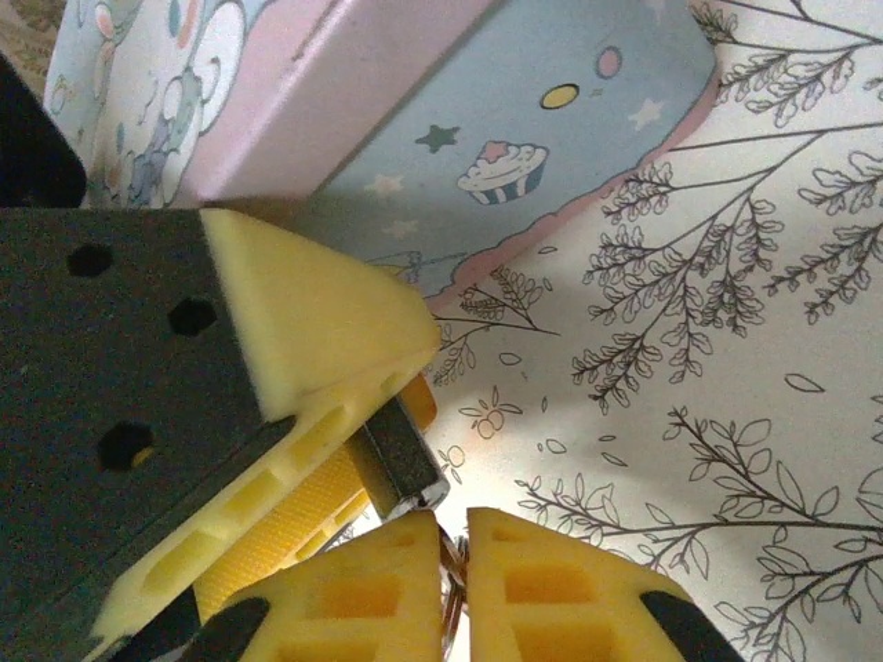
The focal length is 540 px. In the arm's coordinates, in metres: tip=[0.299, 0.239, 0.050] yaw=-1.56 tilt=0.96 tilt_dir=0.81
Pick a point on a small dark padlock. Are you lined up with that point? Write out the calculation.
Small dark padlock: at (403, 473)
Where the gripper would land, going straight down: (452, 535)
Gap right in the picture ≈ 0.001 m
Gap up in the picture ≈ 0.011 m
Picture right, in the arm's axes = (cos(yaw), sin(yaw)) = (cos(-1.56), sin(-1.56)) = (0.011, -1.000)
Picture up, in the arm's axes = (-sin(yaw), cos(yaw)) = (1.000, 0.011)
Move = gap right × picture right + gap up × picture up = 0.001 × (0.011, -1.000) + 0.011 × (1.000, 0.011) = (0.011, -0.001) m
Target = tip + move = (0.299, 0.239) + (0.011, -0.001) = (0.310, 0.238) m
Length of the move = √(0.011² + (-0.001)²) = 0.011 m
Lined up (within 0.02 m)? 0.011 < 0.02, so yes
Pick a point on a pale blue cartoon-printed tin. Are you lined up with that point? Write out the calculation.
Pale blue cartoon-printed tin: at (552, 138)
Where the gripper would land, going straight down: (452, 535)
Gap right in the picture ≈ 0.022 m
Gap up in the picture ≈ 0.067 m
Picture right, in the arm's axes = (cos(yaw), sin(yaw)) = (cos(-1.56), sin(-1.56)) = (0.011, -1.000)
Picture up, in the arm's axes = (-sin(yaw), cos(yaw)) = (1.000, 0.011)
Move = gap right × picture right + gap up × picture up = 0.022 × (0.011, -1.000) + 0.067 × (1.000, 0.011) = (0.067, -0.021) m
Target = tip + move = (0.299, 0.239) + (0.067, -0.021) = (0.366, 0.218) m
Length of the move = √(0.067² + (-0.021)²) = 0.070 m
Lined up (within 0.02 m)? 0.070 ≥ 0.02, so no
